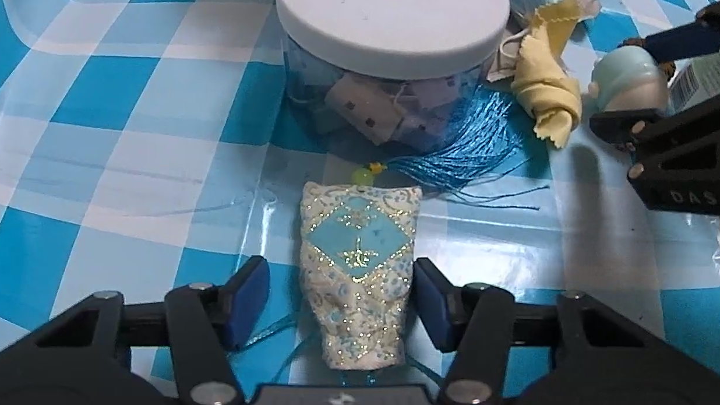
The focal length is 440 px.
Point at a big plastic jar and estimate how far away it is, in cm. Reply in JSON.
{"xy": [392, 20], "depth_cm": 15.1}
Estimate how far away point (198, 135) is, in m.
0.207
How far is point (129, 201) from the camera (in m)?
0.185
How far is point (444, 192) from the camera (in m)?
0.192
